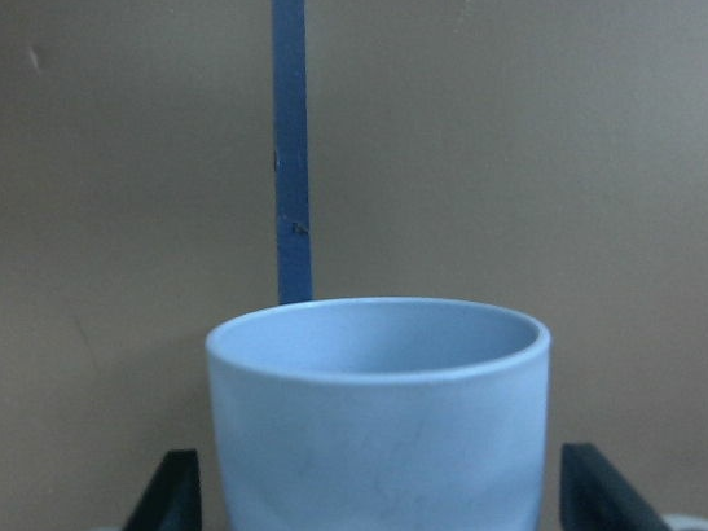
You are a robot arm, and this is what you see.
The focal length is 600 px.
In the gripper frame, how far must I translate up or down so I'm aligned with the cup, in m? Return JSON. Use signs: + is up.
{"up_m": 0.03}
